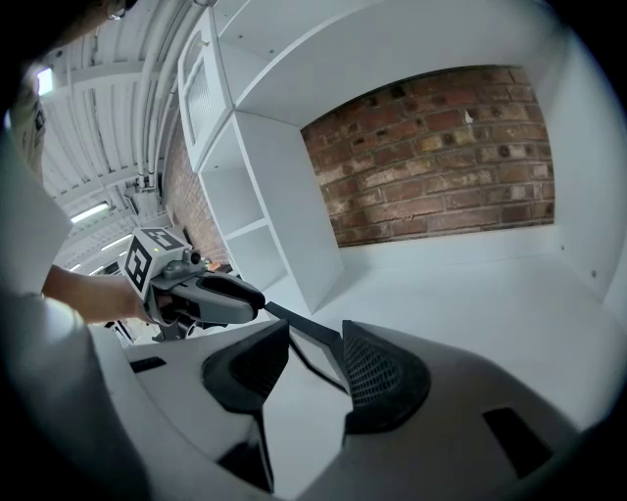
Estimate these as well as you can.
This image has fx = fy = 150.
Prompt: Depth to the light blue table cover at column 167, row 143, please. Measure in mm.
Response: This image doesn't seem to have a light blue table cover in it.

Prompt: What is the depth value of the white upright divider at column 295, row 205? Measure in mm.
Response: Approximately 350 mm.

